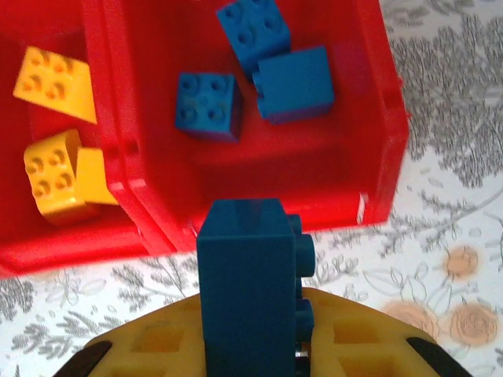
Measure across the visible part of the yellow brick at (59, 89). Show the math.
Actual size: about 3.2 cm
Opposite edges: (53, 109), (70, 58)
Size in pixels = sqrt((70 - 53)^2 + (109 - 58)^2) = 54 px
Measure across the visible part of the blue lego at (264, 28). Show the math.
Actual size: about 3.0 cm
Opposite edges: (232, 45), (283, 19)
Size in pixels = sqrt((283 - 232)^2 + (45 - 19)^2) = 57 px
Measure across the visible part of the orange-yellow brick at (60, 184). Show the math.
Actual size: about 5.9 cm
Opposite edges: (48, 138), (70, 222)
Size in pixels = sqrt((70 - 48)^2 + (222 - 138)^2) = 87 px
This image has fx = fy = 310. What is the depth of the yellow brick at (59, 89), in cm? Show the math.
Depth = focal length * actual size / size in pixels = 310 * 3.2 / 54 = 18.4 cm
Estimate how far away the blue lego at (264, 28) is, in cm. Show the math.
Depth = focal length * actual size / size in pixels = 310 * 3.0 / 57 = 16.3 cm
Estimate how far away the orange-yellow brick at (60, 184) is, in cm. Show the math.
Depth = focal length * actual size / size in pixels = 310 * 5.9 / 87 = 21.0 cm
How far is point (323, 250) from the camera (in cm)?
20.2
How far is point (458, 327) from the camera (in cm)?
19.1
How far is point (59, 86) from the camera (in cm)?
18.0
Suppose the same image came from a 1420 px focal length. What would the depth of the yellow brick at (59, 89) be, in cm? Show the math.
Depth = focal length * actual size / size in pixels = 1420 * 3.2 / 54 = 84.1 cm
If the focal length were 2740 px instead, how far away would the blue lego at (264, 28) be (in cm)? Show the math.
Depth = focal length * actual size / size in pixels = 2740 * 3.0 / 57 = 144.2 cm
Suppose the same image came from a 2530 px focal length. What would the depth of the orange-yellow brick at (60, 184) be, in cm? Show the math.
Depth = focal length * actual size / size in pixels = 2530 * 5.9 / 87 = 171.6 cm
